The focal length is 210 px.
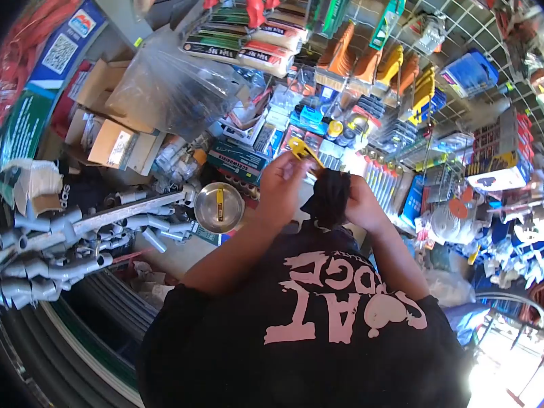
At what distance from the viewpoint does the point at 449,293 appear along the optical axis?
3.124 feet

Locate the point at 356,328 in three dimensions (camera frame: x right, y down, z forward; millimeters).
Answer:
(96, 147, 199)

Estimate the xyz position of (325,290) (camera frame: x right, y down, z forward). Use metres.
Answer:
(0.071, 0.116, 0.258)

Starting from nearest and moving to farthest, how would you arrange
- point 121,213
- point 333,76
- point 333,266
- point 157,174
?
1. point 333,266
2. point 333,76
3. point 121,213
4. point 157,174

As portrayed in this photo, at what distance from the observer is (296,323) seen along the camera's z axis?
0.200 metres

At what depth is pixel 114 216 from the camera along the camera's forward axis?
535 millimetres

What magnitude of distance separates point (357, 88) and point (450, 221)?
0.856m

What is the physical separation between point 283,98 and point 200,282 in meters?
0.783

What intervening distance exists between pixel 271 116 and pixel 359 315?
101.6 cm

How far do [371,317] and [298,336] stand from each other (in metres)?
0.098

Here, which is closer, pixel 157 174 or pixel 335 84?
pixel 335 84

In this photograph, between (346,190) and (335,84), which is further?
(335,84)

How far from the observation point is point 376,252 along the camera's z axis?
359 mm

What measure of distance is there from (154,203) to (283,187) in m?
0.617

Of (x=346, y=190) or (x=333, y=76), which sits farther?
(x=333, y=76)

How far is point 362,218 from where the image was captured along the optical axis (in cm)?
33.6

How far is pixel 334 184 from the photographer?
334mm

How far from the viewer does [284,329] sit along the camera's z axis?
19.3cm

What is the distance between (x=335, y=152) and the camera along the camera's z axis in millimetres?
1025

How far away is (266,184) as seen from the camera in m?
0.338

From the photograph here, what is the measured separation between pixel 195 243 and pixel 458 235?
1.892m

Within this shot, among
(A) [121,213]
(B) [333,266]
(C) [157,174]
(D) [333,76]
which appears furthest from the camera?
(C) [157,174]

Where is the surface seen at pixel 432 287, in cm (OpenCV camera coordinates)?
(104.6, 56.1, 100.2)
